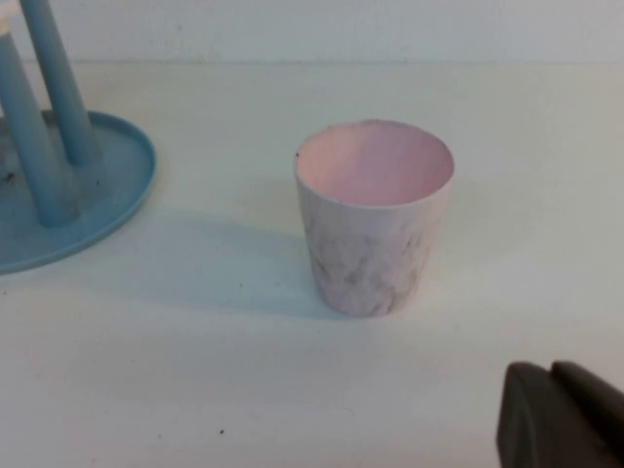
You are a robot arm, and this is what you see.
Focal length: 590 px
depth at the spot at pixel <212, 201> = 16.6 inches
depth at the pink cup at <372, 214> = 10.7 inches
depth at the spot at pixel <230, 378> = 12.2 inches
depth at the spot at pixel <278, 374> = 12.3 inches
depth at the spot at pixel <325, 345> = 12.8 inches
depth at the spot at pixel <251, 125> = 19.6 inches
